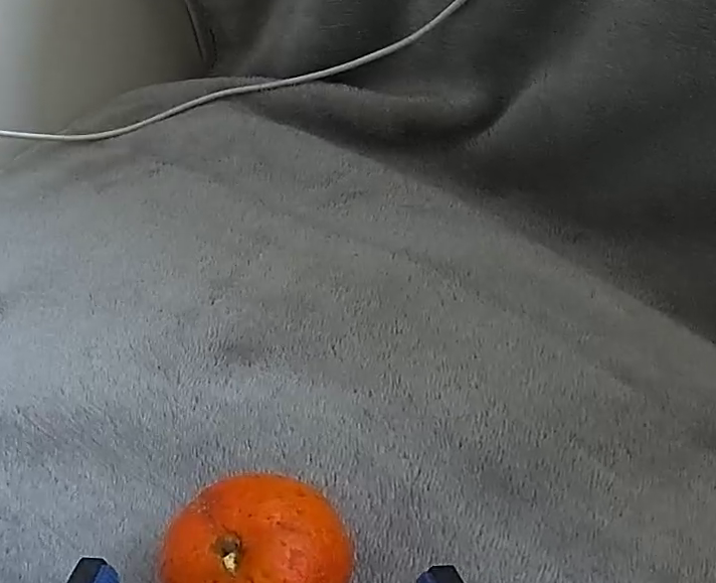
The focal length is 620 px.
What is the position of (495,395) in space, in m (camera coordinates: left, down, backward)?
(-0.036, 0.026, -0.157)

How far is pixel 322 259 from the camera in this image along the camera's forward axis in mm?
197

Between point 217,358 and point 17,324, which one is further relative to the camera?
point 17,324

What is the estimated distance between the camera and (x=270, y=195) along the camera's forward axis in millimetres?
222

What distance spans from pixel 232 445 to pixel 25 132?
0.715 feet

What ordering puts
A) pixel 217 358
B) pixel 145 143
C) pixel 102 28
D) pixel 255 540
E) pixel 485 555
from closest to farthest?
pixel 255 540 → pixel 485 555 → pixel 217 358 → pixel 145 143 → pixel 102 28

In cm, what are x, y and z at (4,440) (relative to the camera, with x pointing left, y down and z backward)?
(10.7, 4.2, -16.2)

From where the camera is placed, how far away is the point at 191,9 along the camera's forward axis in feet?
1.01

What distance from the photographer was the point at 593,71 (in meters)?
0.19

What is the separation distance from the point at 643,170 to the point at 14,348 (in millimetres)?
222

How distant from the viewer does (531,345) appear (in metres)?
0.17

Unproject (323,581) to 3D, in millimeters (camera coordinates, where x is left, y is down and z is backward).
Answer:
(6, 55, -110)

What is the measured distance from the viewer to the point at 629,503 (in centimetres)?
13.4

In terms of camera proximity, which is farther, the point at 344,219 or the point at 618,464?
the point at 344,219

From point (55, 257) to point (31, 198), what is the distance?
5.1 centimetres

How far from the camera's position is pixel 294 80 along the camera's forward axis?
0.27m

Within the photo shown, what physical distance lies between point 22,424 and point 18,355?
0.03 metres

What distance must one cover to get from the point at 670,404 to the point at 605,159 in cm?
9.0

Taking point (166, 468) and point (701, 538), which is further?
point (166, 468)

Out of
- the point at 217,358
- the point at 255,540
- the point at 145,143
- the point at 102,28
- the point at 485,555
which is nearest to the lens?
the point at 255,540

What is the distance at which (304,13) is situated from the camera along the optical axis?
0.26 meters

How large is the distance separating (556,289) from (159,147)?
174 mm

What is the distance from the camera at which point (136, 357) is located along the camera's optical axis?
0.18 metres
